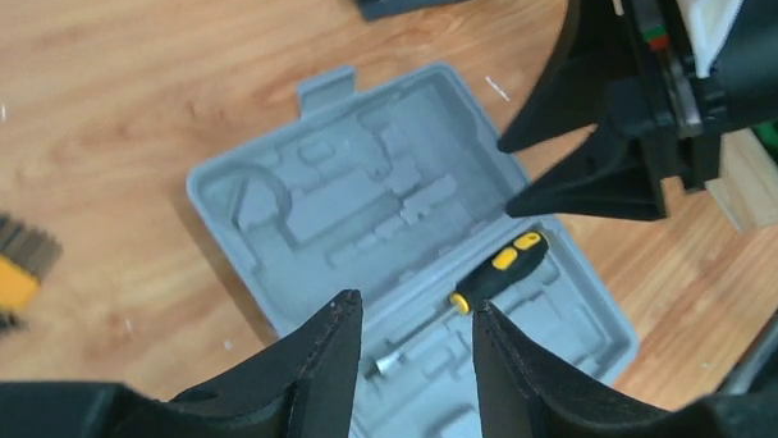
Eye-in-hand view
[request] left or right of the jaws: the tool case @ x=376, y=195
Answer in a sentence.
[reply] The side of the gripper that the tool case is on is the left.
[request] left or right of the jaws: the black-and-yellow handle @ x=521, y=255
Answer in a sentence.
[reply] The side of the gripper that the black-and-yellow handle @ x=521, y=255 is on is the right.
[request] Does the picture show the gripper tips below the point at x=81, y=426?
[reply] No.
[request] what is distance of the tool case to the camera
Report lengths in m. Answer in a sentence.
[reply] In this image, the depth of the tool case is roughly 0.313 meters.
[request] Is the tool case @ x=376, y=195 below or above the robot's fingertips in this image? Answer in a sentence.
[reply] In the image, the tool case @ x=376, y=195 is above the robot's fingertips.
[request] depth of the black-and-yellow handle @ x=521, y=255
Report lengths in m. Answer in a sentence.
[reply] The black-and-yellow handle @ x=521, y=255 is at a depth of 0.326 meters.
